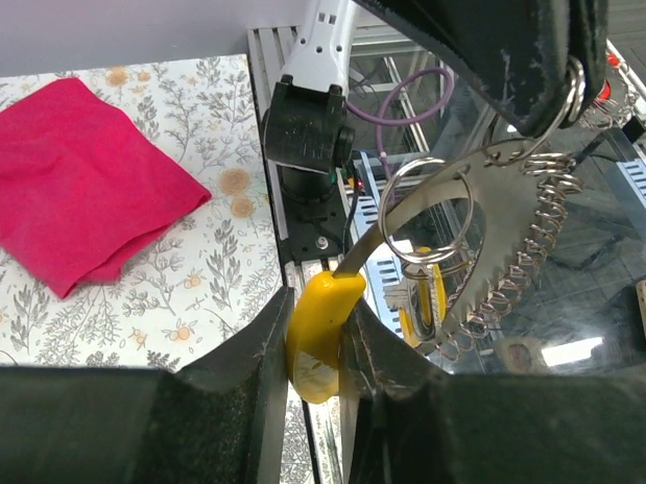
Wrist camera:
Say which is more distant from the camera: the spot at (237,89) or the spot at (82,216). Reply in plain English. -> Between the spot at (237,89) and the spot at (82,216), the greater distance from the camera belongs to the spot at (237,89).
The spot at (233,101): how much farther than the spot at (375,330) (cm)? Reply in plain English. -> The extra depth of the spot at (233,101) over the spot at (375,330) is 46.8 cm.
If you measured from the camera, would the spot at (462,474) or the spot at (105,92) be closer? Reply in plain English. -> Looking at the spot at (462,474) and the spot at (105,92), what sits nearer the lens is the spot at (462,474).
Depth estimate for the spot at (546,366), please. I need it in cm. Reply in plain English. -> The spot at (546,366) sits 41.4 cm from the camera.
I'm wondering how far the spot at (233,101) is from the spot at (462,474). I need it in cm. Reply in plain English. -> The distance of the spot at (462,474) from the spot at (233,101) is about 59.2 cm.
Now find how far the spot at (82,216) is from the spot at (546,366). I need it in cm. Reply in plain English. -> The Euclidean distance from the spot at (546,366) to the spot at (82,216) measures 51.7 cm.
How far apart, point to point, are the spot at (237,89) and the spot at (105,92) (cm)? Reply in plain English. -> Between the spot at (237,89) and the spot at (105,92), the distance is 18.3 cm.
